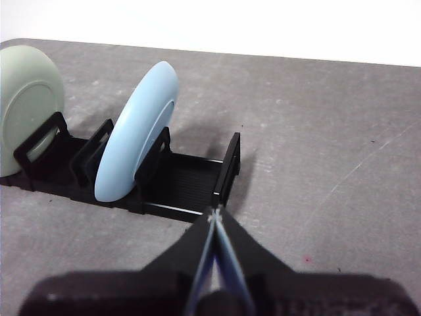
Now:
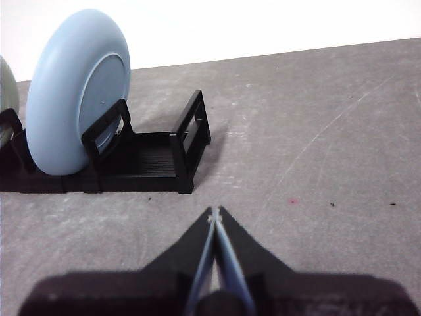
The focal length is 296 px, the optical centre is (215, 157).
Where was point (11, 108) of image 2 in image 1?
[58, 112]
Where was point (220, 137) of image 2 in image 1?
[248, 168]
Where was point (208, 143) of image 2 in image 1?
[237, 174]
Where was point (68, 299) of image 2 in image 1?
on the gripper
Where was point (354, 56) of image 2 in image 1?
[385, 84]
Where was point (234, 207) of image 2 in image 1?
hidden
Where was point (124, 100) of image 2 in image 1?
[167, 127]
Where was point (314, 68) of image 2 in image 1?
[344, 92]
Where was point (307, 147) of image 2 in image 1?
[326, 198]
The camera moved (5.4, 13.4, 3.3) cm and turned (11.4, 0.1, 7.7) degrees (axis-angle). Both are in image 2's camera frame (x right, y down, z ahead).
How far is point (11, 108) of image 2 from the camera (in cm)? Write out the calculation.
Same point in image 1: (58, 112)
Lens distortion: small
With the camera's turn undone = (58, 112) rotated by (-11.4, -0.1, -7.7) degrees = (57, 192)
Disparity in y = 192 − 108 = 84 px
Pixels from centre = 192 − 157 = 35 px
Depth = (focal length × move down − pixels from centre × move ahead) ÷ disparity = (296 × 13.4 − 35 × 3.3) ÷ 84 = (3966.4 − 115.5) ÷ 84 = 3850.9 ÷ 84 = 45.8 cm
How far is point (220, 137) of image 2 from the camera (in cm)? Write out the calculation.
Same point in image 1: (248, 168)
Lens distortion: small
With the camera's turn undone = (248, 168) rotated by (-11.4, -0.1, -7.7) degrees = (254, 223)
Disparity in y = 223 − 137 = 86 px
Pixels from centre = 223 − 157 = 66 px
Depth = (focal length × move down − pixels from centre × move ahead) ÷ disparity = (296 × 13.4 − 66 × 3.3) ÷ 86 = (3966.4 − 217.8) ÷ 86 = 3748.6 ÷ 86 = 43.6 cm
